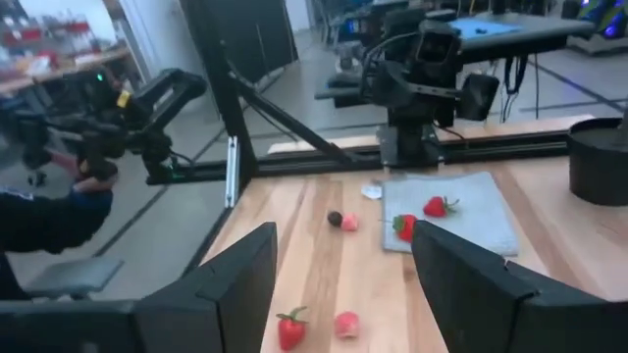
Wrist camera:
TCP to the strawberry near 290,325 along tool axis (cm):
18.5
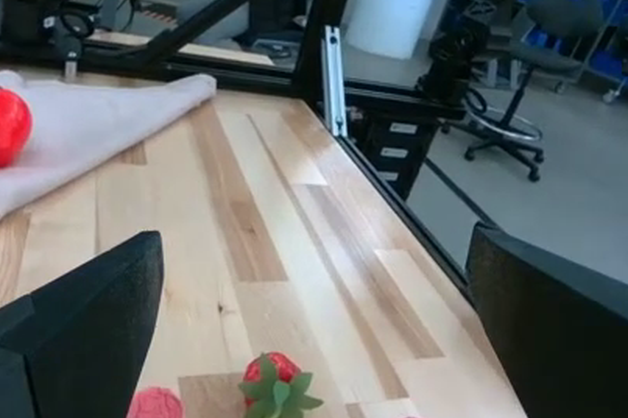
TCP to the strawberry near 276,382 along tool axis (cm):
10.0
